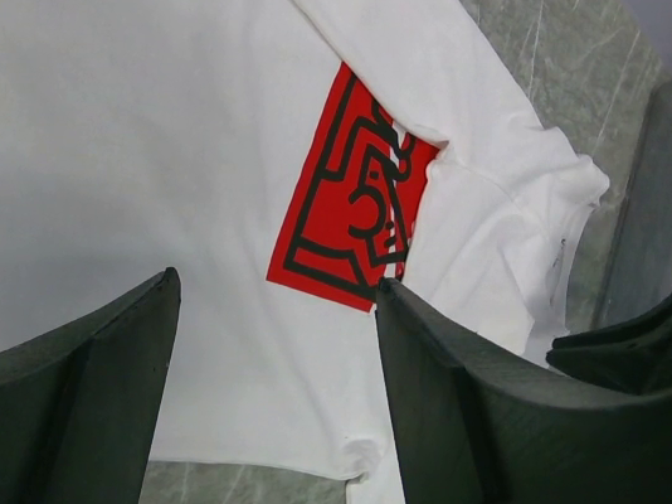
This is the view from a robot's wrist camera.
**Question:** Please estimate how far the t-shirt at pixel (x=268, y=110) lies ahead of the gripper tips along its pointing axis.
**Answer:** 16.2cm

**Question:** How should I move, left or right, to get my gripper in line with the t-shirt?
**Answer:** Left

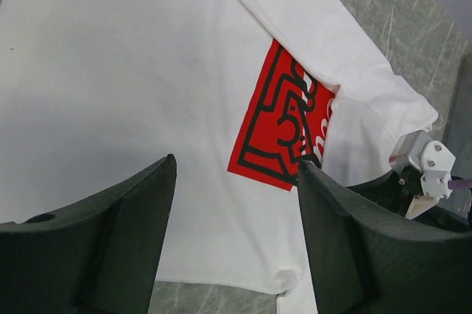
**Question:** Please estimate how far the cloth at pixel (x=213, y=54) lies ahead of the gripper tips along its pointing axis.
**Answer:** 16.4cm

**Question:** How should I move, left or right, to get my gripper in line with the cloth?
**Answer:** Left

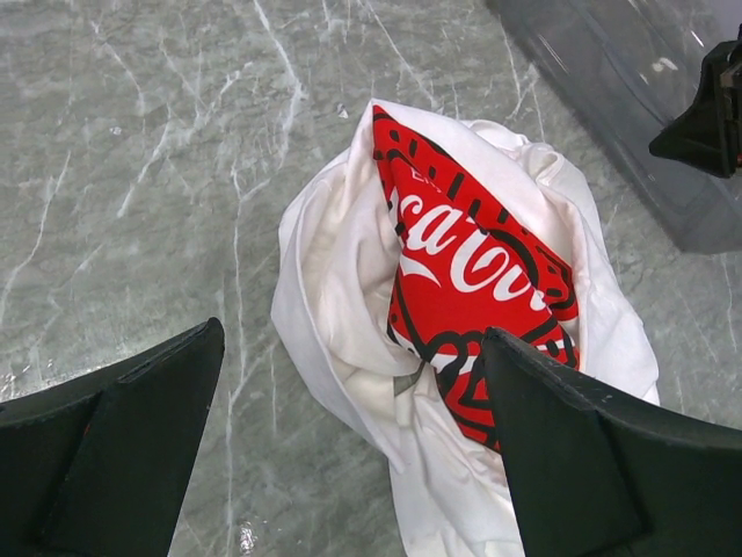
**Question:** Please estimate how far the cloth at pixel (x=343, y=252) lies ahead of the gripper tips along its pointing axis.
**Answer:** 12.2cm

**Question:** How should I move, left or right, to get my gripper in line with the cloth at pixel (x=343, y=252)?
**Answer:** Left

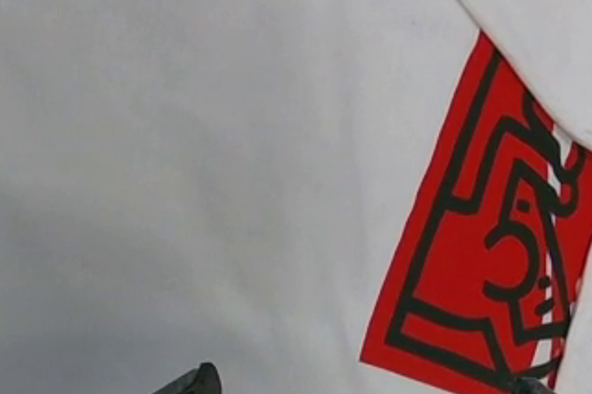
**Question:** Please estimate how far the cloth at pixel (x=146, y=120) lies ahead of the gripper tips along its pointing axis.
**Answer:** 11.3cm

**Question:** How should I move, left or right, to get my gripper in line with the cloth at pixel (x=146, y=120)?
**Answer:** Left

